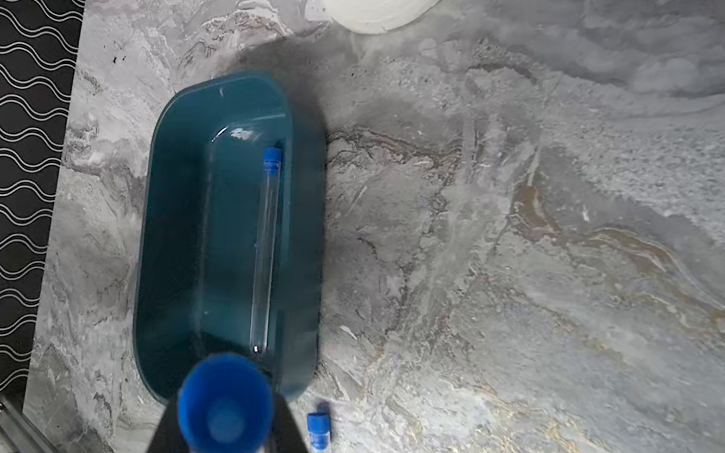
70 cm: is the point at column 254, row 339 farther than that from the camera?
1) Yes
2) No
2
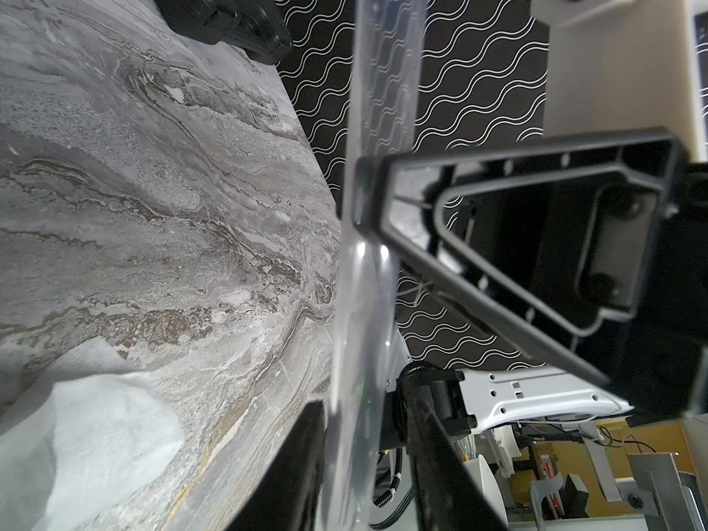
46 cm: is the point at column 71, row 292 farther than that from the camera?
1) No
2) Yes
1
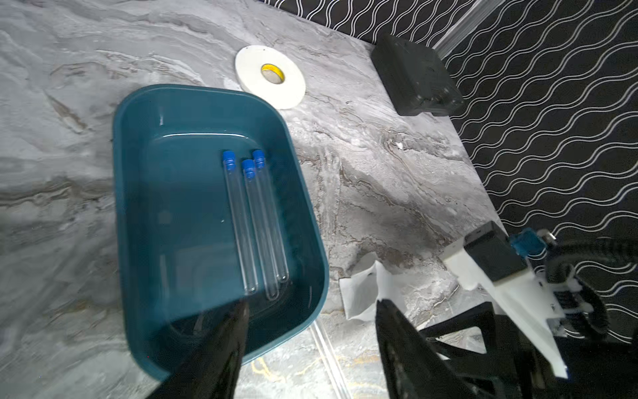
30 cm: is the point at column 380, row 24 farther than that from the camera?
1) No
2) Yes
2
